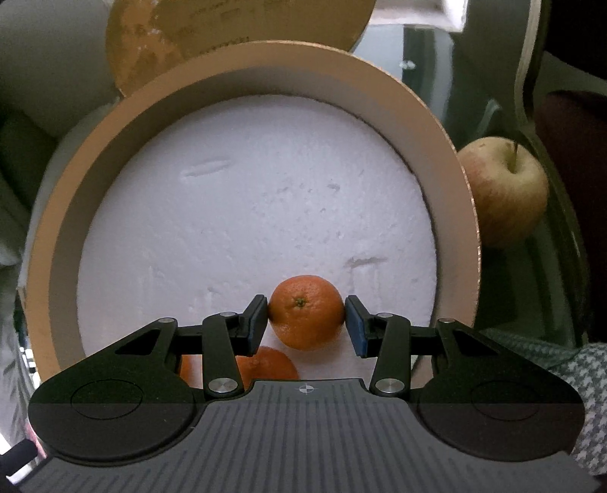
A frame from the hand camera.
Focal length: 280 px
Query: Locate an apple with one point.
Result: (505, 190)
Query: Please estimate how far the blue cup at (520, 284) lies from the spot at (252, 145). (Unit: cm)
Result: There isn't a blue cup in this view.
